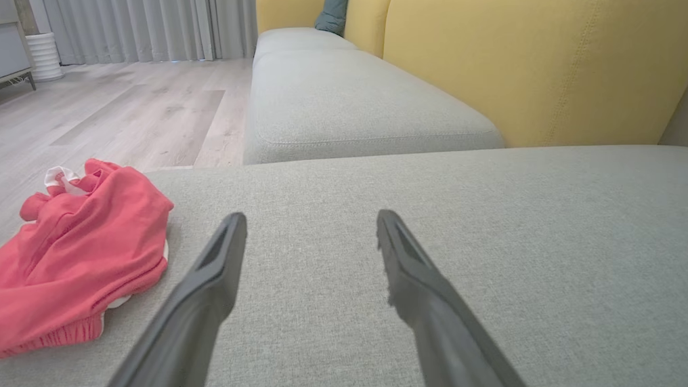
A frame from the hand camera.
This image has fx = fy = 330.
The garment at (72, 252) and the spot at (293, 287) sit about 16.7 cm from each other.
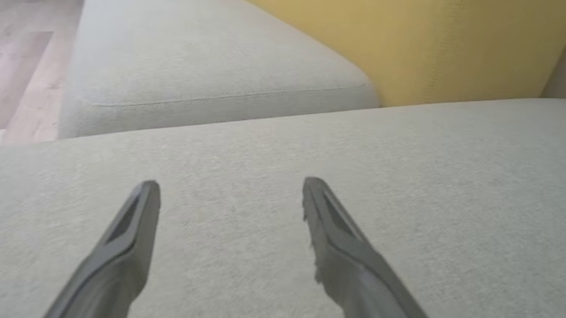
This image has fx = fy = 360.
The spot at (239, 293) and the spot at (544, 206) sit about 26.2 cm from each other.
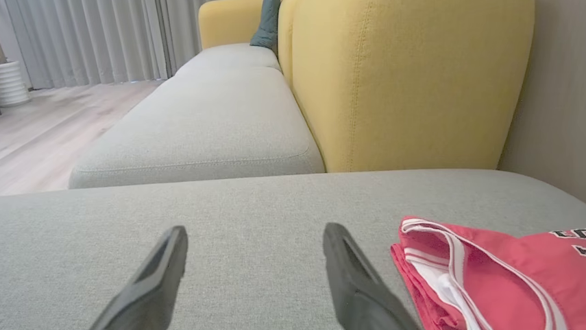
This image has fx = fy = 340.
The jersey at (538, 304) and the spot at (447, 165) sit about 43.8 cm from each other.
